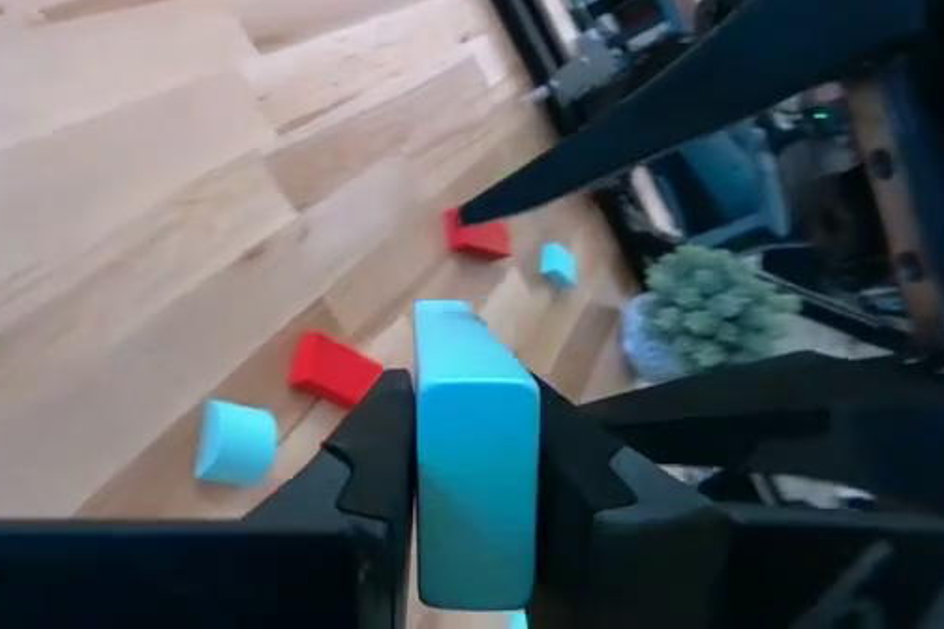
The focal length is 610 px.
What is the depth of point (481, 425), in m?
0.07
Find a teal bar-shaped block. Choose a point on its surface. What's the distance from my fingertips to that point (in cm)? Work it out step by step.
Where the fingertips would meet: at (458, 403), depth ≈ 11.0 cm
Teal bar-shaped block: at (468, 445), depth ≈ 7.5 cm
Forward = object depth - fingertip depth = 7.5 - 11.0 = -3.5 cm
Right of the fingertips ≈ -0.2 cm
Down from the fingertips ≈ -0.1 cm
Distance = sqrt(forward^2 + right^2 + down^2) = sqrt((-3.5)^2 + (-0.2)^2 + (-0.1)^2) = 3.5 cm
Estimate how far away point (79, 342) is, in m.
0.25
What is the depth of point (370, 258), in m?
0.38
